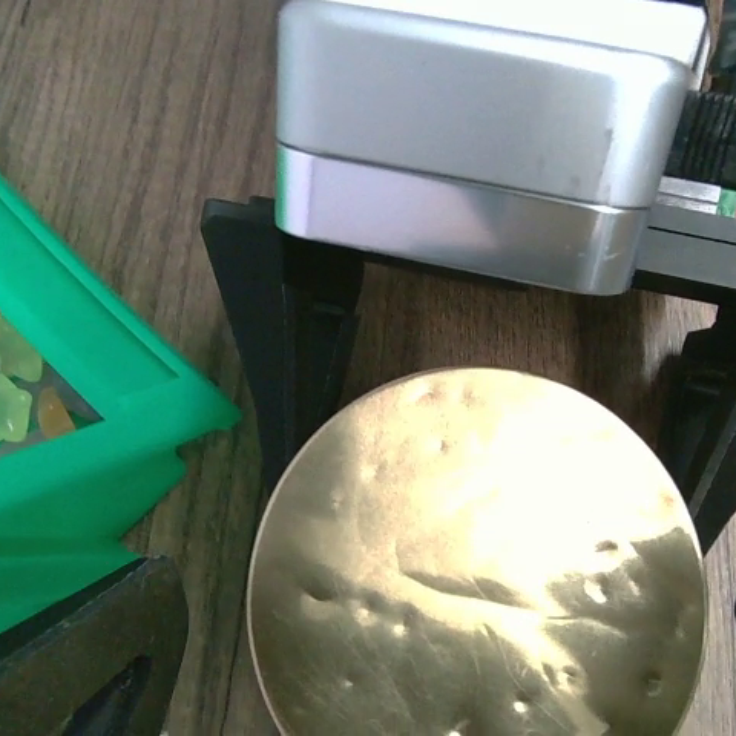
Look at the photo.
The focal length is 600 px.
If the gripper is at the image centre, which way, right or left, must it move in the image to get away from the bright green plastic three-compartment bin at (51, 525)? right
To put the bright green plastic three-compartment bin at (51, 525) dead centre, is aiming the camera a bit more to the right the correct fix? no
